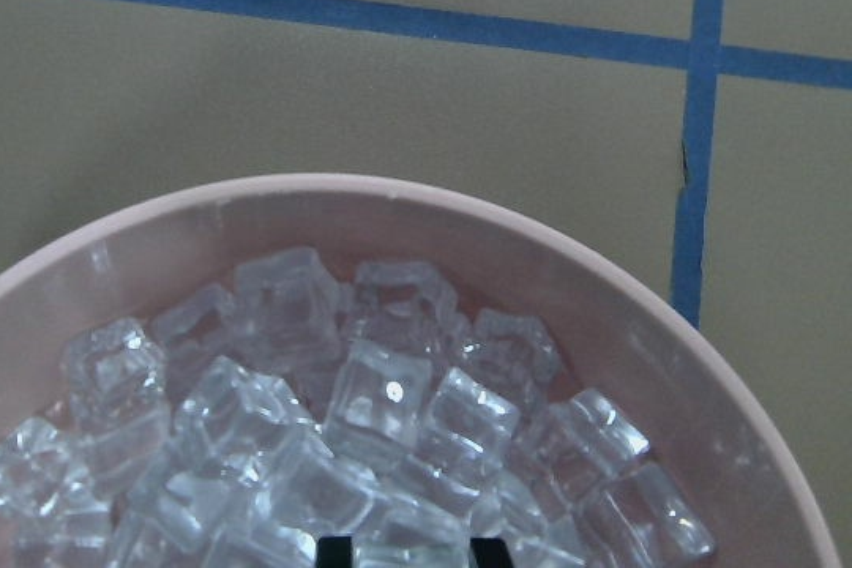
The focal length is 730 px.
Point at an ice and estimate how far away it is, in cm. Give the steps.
Position in the image: (381, 390)
Endpoints: (361, 459), (394, 352)
Size in the image = √((394 − 361)² + (459 − 352)²) = 112 px
Actual size ≈ 2.6 cm
Depth = focal length × actual size / size in the image = 730 × 2.6 / 112 = 16.9 cm
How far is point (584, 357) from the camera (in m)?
0.179
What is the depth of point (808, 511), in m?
0.137
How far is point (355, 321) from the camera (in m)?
0.184
